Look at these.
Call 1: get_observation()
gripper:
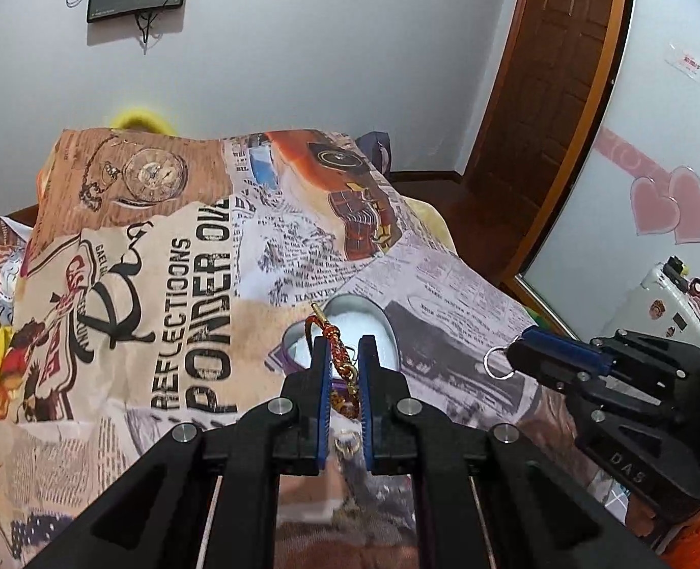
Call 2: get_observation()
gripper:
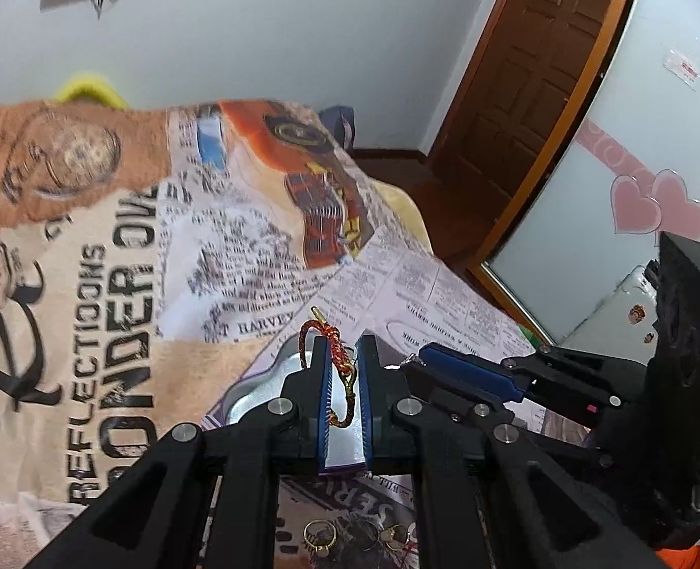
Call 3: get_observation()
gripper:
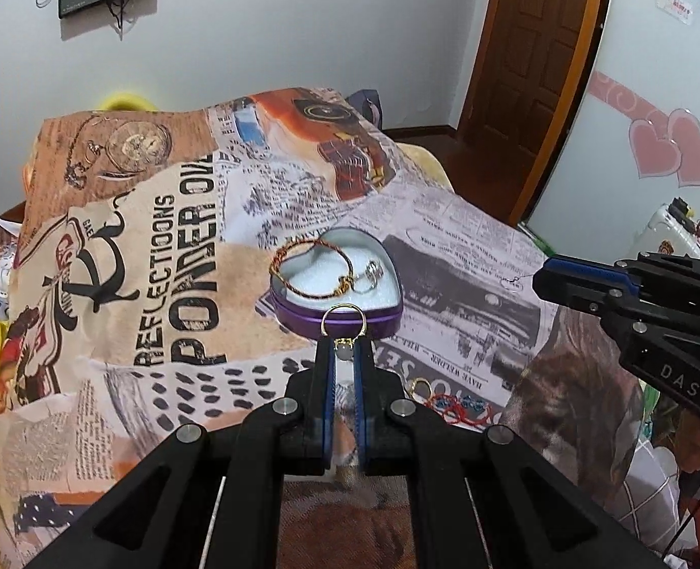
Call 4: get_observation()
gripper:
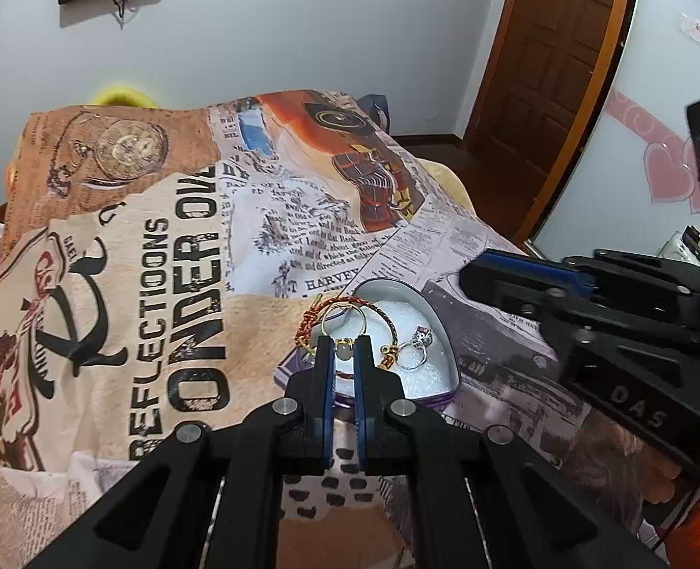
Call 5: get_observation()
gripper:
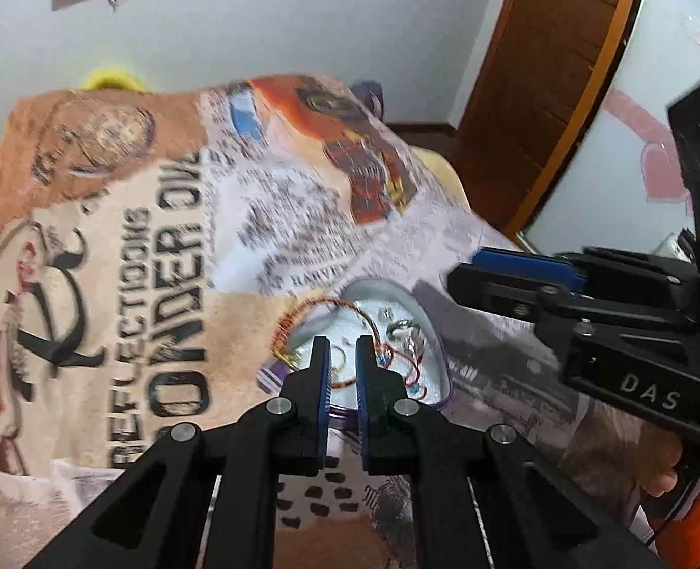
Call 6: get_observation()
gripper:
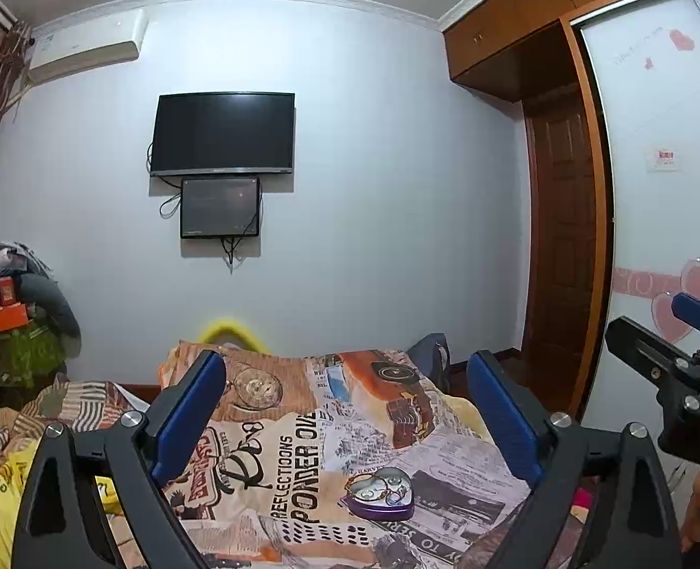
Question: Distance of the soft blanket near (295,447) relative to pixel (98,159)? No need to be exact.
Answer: 167 cm.

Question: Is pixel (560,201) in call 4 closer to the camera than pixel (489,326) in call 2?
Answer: Nope.

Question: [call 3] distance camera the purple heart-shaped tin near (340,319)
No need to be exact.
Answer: 21 cm.

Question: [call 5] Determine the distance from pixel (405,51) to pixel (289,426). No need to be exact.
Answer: 182 cm.

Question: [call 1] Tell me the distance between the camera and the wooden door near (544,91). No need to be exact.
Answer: 133 cm.

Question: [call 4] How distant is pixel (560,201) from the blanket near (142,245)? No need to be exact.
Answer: 131 cm.

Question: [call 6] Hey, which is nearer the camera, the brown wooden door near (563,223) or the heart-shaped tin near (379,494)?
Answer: The heart-shaped tin.

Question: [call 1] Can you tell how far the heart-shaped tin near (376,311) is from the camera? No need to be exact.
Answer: 29 cm.

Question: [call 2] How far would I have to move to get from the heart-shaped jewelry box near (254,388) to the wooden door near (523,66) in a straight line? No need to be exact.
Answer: 200 cm.

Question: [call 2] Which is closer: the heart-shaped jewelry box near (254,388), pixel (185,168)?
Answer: The heart-shaped jewelry box near (254,388).

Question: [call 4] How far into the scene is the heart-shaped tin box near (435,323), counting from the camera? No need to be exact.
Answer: 20 cm.

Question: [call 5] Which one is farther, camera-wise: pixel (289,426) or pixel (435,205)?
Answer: Pixel (435,205).

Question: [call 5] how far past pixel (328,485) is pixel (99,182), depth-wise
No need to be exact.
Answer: 14 cm.

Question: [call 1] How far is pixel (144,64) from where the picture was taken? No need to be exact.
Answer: 80 cm.

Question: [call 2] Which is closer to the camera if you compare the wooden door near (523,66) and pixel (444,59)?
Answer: The wooden door near (523,66).

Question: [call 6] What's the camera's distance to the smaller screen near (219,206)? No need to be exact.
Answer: 136 cm.

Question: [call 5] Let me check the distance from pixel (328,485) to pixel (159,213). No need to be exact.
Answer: 24 cm.

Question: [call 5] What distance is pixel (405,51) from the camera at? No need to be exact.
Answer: 133 cm.

